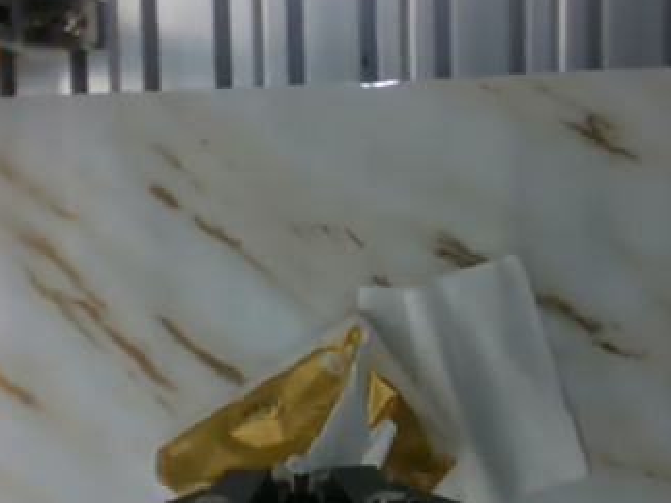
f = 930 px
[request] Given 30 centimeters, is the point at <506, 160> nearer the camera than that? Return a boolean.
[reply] false
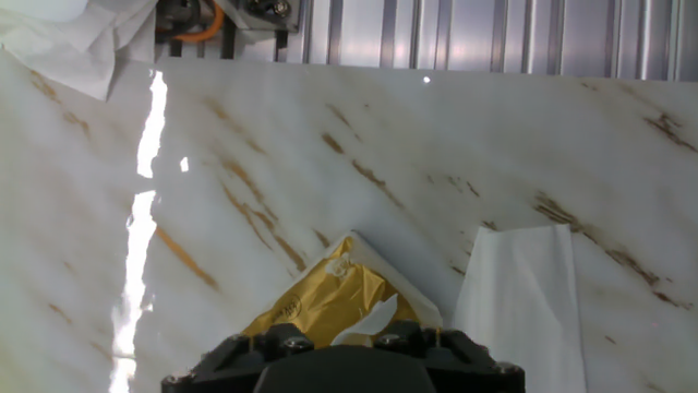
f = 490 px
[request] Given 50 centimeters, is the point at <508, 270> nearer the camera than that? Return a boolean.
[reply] true
